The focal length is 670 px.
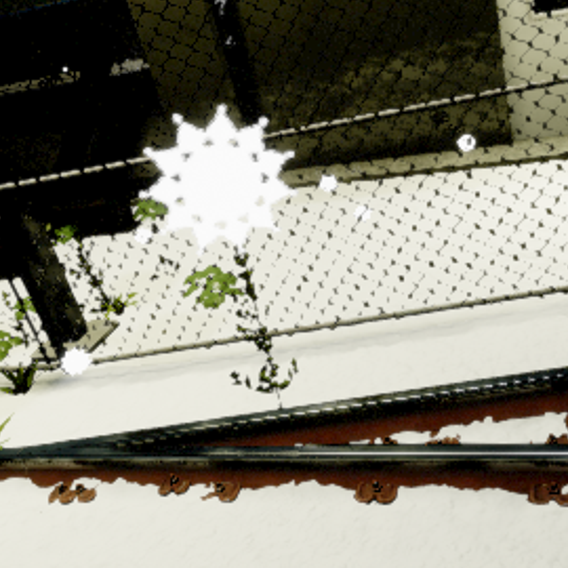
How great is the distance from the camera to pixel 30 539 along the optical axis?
11.6 ft

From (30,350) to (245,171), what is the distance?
5.83 metres

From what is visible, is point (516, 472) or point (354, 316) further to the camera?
point (354, 316)

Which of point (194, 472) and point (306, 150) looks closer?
point (194, 472)

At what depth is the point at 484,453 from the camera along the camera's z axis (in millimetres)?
2898

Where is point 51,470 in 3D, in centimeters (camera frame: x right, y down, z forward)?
(-122, 99, 387)

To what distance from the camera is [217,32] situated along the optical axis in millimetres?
7495

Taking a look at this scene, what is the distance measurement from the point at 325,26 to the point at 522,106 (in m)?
2.40

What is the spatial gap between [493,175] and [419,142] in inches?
47.6

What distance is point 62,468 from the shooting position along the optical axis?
3840mm

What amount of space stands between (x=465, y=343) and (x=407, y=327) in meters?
0.68

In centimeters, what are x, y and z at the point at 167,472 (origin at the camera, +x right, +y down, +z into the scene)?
(-57, 95, 358)

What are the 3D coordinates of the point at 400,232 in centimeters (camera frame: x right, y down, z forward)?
(110, -48, 610)

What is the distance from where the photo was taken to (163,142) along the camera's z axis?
9004 mm

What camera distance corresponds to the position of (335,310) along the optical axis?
512 cm

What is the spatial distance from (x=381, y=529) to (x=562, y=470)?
82cm

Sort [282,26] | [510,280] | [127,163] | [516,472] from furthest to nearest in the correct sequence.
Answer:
[282,26], [510,280], [127,163], [516,472]

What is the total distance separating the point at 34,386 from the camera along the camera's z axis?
5.07m

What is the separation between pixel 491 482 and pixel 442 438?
1.24 ft

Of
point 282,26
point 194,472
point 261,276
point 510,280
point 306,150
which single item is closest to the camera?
point 194,472

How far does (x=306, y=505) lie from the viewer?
3161 millimetres

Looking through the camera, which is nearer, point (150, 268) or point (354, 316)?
point (354, 316)

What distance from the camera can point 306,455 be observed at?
3.22 meters
